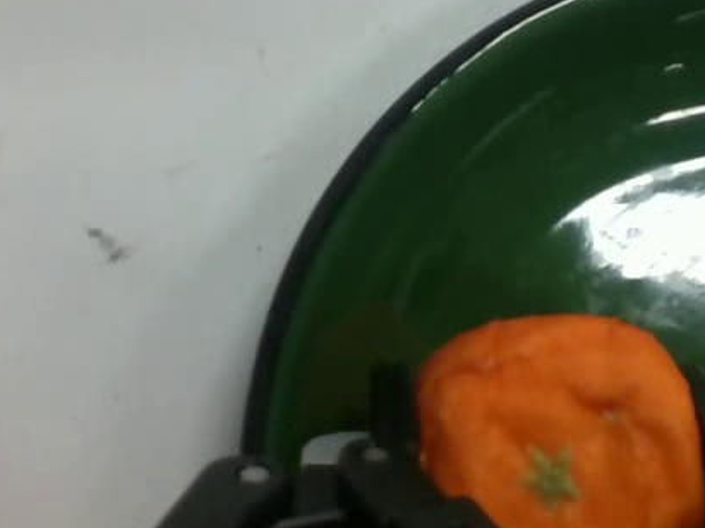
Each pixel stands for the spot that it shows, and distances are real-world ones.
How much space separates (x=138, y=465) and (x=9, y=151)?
7.7 centimetres

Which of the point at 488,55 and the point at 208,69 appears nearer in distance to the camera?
the point at 488,55

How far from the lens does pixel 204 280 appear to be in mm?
230

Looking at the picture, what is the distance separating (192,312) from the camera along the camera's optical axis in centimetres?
22.8

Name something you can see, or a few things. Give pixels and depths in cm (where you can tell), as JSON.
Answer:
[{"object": "orange fruit", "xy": [563, 443]}, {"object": "green plate", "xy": [537, 160], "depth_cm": 22.6}]

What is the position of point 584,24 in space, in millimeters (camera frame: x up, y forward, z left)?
(51, 217, -49)

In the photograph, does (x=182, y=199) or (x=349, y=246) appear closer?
(x=349, y=246)

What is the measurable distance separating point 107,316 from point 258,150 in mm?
50

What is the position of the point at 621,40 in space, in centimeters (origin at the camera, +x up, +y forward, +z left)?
(4.8, 22.1, -5.8)

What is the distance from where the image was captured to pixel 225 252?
23.1 cm

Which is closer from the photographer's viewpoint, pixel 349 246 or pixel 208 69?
pixel 349 246

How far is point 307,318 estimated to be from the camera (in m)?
0.20

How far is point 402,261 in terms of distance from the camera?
0.21 metres

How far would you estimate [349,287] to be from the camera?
208 millimetres

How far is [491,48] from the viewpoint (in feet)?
0.69

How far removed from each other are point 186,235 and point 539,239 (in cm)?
7.8

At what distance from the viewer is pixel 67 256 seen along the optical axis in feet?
0.76
